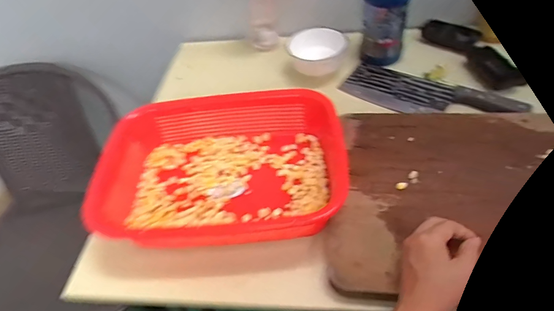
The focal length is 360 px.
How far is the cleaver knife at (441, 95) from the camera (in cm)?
62.4
